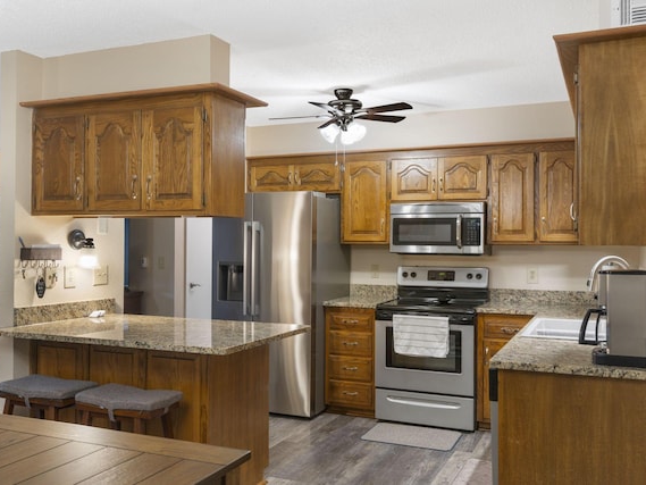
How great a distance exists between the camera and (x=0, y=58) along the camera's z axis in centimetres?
377

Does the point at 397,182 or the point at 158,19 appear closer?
the point at 158,19

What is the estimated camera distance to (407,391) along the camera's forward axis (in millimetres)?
4820

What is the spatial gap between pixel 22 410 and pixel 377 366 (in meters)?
2.46

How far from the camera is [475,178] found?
16.4 ft

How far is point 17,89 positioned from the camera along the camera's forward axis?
3.69 m

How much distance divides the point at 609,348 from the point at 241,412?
70.8 inches

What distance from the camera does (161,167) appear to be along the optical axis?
3432 millimetres

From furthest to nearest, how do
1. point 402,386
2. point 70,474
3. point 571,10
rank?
point 402,386, point 571,10, point 70,474

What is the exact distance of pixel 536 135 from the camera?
494 centimetres

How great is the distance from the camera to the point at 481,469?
385cm

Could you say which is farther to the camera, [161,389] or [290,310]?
[290,310]

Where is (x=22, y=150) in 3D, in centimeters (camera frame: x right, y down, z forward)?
(-171, -52, 369)

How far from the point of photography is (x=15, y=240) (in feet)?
11.8

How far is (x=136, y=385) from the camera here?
323 centimetres

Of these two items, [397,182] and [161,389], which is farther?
[397,182]

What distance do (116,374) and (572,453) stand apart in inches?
85.0

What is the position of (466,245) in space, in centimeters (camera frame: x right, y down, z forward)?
(107, 3, 491)

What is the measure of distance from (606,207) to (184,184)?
202 cm

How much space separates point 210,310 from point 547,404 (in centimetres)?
337

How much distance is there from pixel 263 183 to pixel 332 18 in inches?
105

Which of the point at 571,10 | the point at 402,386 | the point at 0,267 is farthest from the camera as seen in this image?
the point at 402,386

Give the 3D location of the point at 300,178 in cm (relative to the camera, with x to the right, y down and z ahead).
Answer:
(-19, -54, 556)
